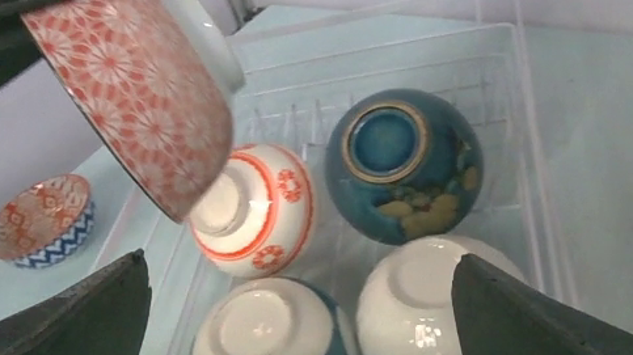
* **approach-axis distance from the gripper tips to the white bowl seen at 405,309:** 0.08 meters
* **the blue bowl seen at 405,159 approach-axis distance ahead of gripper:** 0.19 meters
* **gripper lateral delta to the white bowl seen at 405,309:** 0.06 meters to the right
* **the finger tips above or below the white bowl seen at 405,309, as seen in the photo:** above
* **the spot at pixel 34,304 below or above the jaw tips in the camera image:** below
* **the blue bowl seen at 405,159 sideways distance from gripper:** 0.07 meters to the right
